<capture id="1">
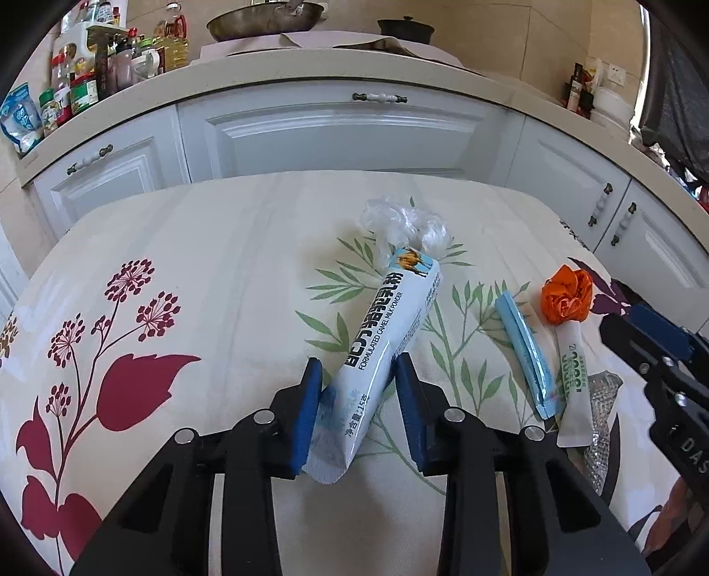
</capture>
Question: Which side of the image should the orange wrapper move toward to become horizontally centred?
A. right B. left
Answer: B. left

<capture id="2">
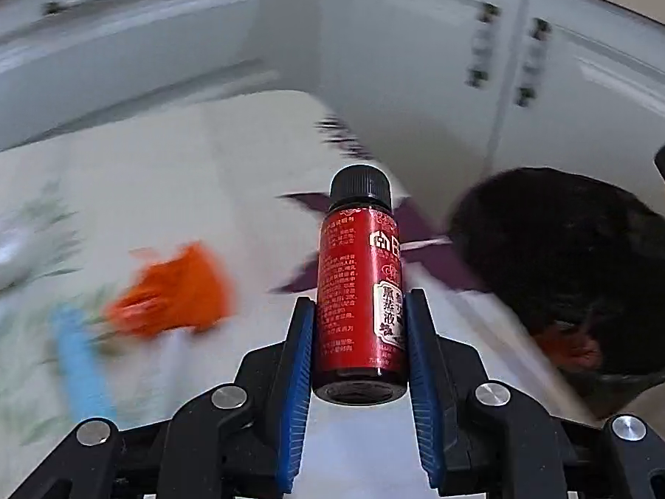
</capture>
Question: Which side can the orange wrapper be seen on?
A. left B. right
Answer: A. left

